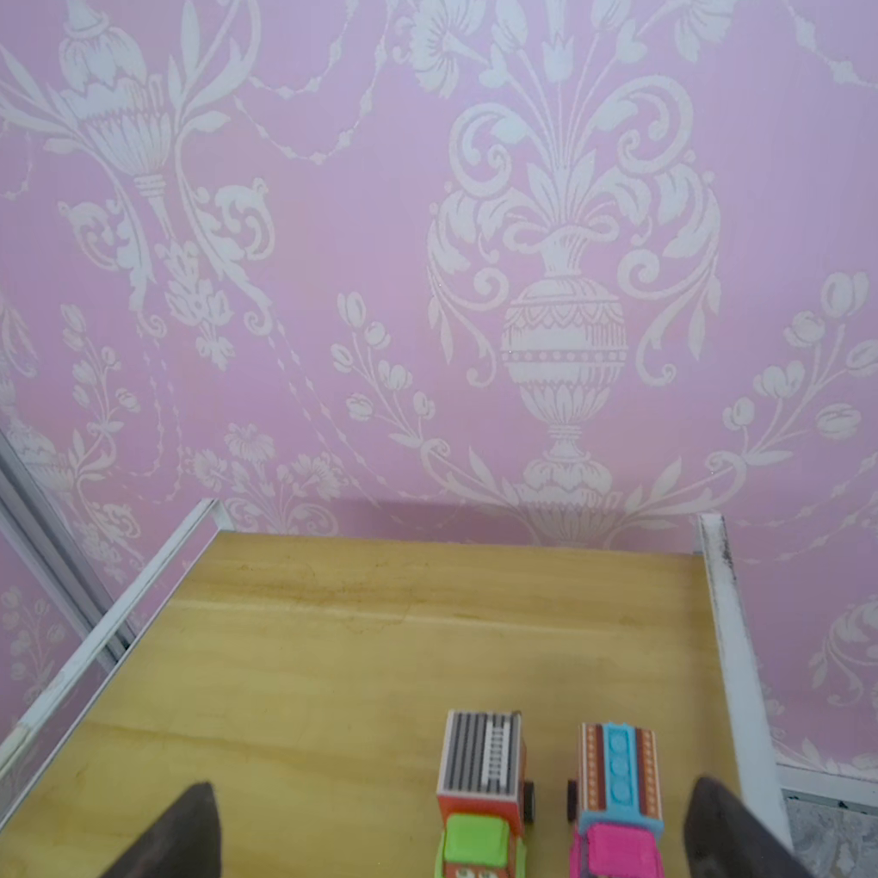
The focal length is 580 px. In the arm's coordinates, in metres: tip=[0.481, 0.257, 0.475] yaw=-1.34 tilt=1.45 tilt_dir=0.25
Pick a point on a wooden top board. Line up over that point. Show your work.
Wooden top board: pixel (292, 683)
Going straight down, the gripper lands: below the picture
Error right in the picture ≈ -0.093 m
Error up in the picture ≈ 0.127 m
Picture right, in the arm's axes = (cos(yaw), sin(yaw)) = (cos(-1.34), sin(-1.34)) = (0.229, -0.973)
Picture up, in the arm's axes = (-sin(yaw), cos(yaw)) = (0.973, 0.229)
Move = error right · picture right + error up · picture up = -0.093 · (0.229, -0.973) + 0.127 · (0.973, 0.229) = (0.102, 0.120) m
Goal = tip + move = (0.481, 0.257) + (0.102, 0.120) = (0.583, 0.377) m
Distance to move = √(0.102² + 0.120²) = 0.157 m
Already lined up (within 0.02 m)? 0.157 ≥ 0.02, so no
